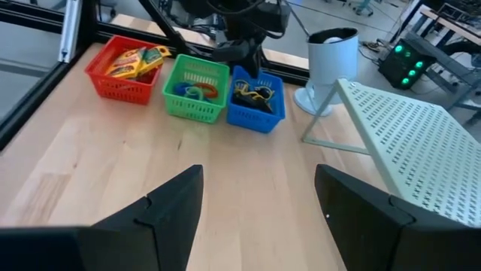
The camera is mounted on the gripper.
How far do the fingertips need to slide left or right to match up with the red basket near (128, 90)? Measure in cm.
21.3 cm to the left to line up with the red basket near (128, 90).
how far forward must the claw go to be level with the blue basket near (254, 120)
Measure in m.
Roughly 0.361 m ahead of the tips.
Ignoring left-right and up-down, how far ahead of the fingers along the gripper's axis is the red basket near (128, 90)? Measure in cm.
Still 34.4 cm.
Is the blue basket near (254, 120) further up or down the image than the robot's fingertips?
In the image, the blue basket near (254, 120) appears further up.
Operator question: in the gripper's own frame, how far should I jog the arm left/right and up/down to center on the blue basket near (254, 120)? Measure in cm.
To center the blue basket near (254, 120) on the tool axis, the gripper moves 1.7 cm to the right and 8.7 cm down.
